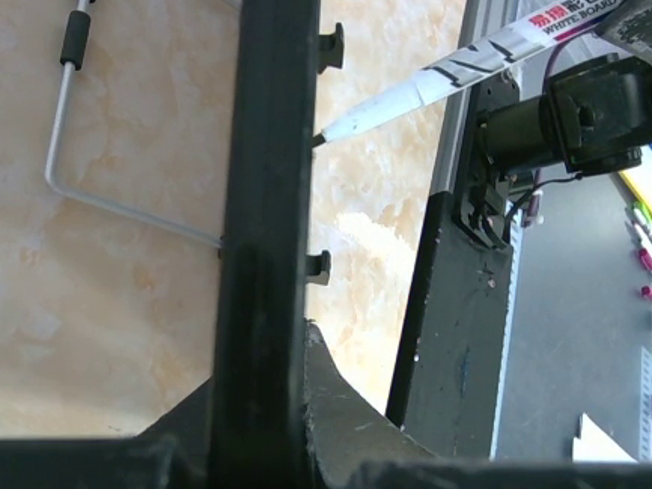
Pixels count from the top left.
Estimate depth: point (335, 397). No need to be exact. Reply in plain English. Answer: Estimated at 97 millimetres.
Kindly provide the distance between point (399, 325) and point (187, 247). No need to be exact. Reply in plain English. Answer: Around 194 millimetres.
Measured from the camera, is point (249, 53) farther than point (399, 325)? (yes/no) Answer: no
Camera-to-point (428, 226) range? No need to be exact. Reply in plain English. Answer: About 500 millimetres.
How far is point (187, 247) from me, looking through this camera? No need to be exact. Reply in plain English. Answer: The depth is 309 millimetres.
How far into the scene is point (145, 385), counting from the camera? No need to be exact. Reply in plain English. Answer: Around 279 millimetres.
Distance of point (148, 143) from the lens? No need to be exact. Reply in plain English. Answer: Roughly 301 millimetres from the viewpoint.
